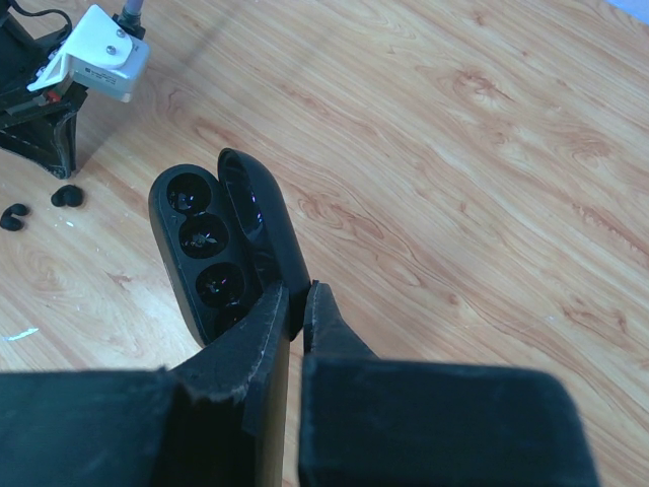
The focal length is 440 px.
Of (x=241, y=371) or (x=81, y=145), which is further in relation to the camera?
(x=81, y=145)

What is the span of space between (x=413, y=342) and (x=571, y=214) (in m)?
0.18

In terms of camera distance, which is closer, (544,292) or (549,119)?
(544,292)

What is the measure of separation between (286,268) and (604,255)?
1.179 ft

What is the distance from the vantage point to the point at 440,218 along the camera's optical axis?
394mm

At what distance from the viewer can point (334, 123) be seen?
414 millimetres

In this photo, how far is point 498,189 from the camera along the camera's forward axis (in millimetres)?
399

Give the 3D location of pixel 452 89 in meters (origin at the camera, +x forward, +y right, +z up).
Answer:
(0.419, 0.123, 0.147)

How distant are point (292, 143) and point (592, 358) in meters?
0.32

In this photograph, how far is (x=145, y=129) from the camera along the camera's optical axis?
0.41 meters

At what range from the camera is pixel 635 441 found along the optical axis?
0.35 meters

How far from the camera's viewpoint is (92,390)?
0.03 m

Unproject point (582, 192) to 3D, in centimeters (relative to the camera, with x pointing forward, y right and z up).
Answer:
(39.7, 23.3, 4.6)

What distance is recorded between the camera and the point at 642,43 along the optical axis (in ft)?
1.40

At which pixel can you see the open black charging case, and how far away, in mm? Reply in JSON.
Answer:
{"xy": [225, 244], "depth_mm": 141}

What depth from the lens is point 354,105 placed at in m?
0.42

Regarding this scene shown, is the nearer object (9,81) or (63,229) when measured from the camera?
(9,81)

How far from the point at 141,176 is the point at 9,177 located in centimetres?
13.1
